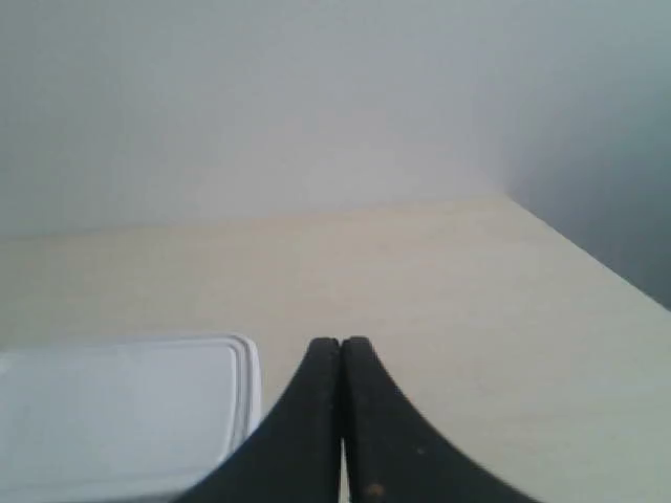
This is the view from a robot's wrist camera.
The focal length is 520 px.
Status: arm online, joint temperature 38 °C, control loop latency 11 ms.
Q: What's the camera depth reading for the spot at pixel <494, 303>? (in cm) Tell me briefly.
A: 53.6 centimeters.
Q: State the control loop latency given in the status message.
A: The control loop latency is 11 ms.
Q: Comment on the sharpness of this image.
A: The image is soft and slightly blurry, with little fine detail.
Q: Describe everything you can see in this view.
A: A pale wooden-looking surface stretches back to a plain grey-blue wall, with another darker surface at the right. A white, flat rectangular object with a raised rim, like a tray or lid, sits at the lower left and is cut off by the frame. Dark gripper fingers reach up from the bottom centre, and the rest of the surface is empty.
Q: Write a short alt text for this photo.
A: Dark gripper beside a white tray-like object
